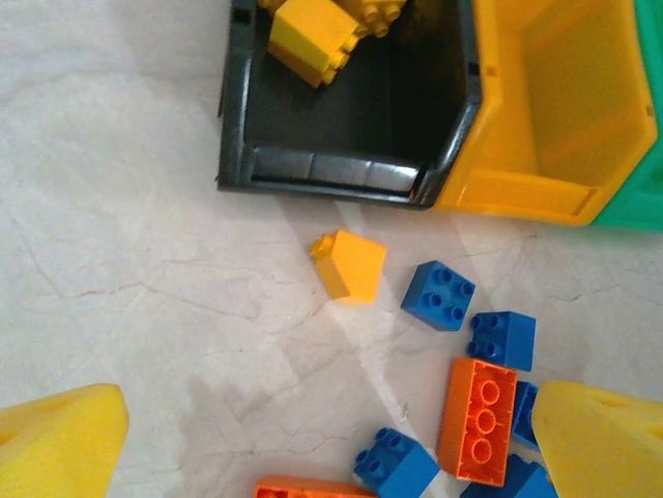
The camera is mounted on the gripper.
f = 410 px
measured depth of the yellow brick @ (350, 265): 21 cm
the black bin @ (332, 171)/pixel (444, 382) closer to camera: the black bin @ (332, 171)
depth to pixel (184, 82): 23 cm
depth to pixel (430, 416): 24 cm
